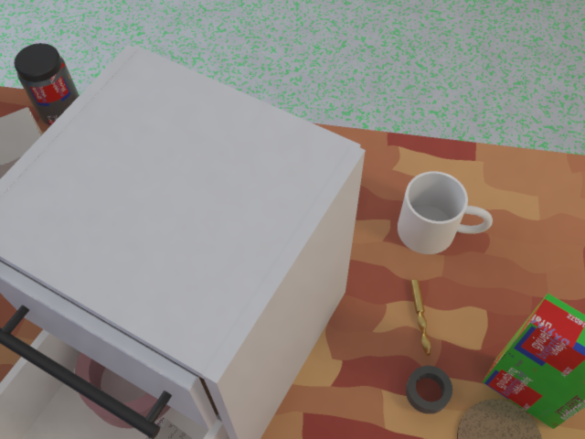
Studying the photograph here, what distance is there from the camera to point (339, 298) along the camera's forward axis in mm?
791

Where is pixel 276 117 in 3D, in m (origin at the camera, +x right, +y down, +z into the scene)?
(-0.014, -0.089, 0.575)

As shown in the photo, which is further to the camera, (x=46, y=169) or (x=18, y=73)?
(x=18, y=73)

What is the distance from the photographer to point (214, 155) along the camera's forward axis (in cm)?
55.6

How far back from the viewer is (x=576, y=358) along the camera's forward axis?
0.588m

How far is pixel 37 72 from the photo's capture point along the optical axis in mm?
853

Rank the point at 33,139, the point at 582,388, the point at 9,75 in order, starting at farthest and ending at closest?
the point at 9,75 → the point at 33,139 → the point at 582,388

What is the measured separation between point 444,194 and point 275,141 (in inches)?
13.38

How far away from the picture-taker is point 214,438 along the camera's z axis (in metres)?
0.616

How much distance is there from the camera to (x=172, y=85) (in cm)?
59.5

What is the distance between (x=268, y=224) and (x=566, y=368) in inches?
12.43

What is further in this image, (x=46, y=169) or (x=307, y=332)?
(x=307, y=332)

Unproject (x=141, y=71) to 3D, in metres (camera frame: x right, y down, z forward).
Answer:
(-0.138, -0.135, 0.604)

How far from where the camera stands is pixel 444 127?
204.3cm

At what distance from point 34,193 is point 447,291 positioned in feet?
1.621

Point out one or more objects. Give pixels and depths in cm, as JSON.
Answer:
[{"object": "jar", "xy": [46, 80], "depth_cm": 86.7}]

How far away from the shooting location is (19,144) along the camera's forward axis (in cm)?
81.5

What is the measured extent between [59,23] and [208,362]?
6.952 feet
